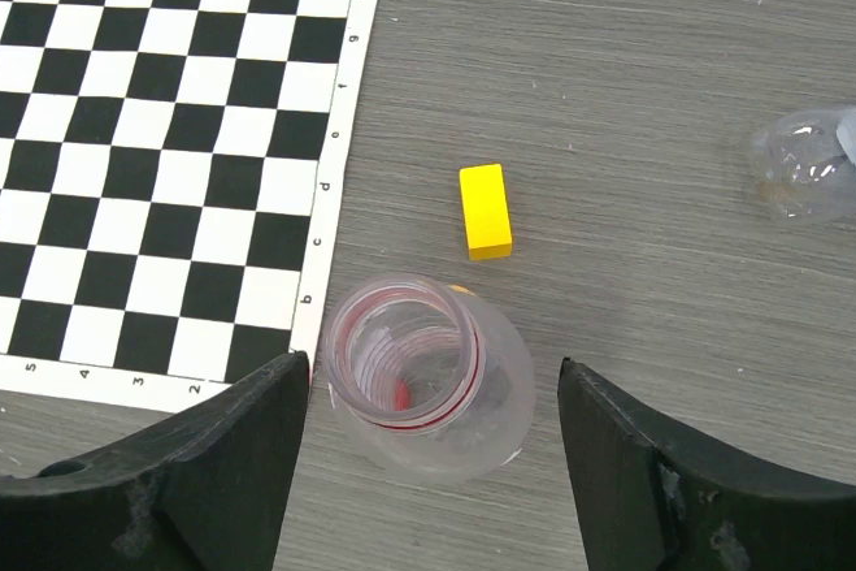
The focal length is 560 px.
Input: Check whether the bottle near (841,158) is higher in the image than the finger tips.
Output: yes
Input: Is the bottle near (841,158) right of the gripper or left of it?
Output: right
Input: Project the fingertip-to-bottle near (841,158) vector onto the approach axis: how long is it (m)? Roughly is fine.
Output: 0.16 m
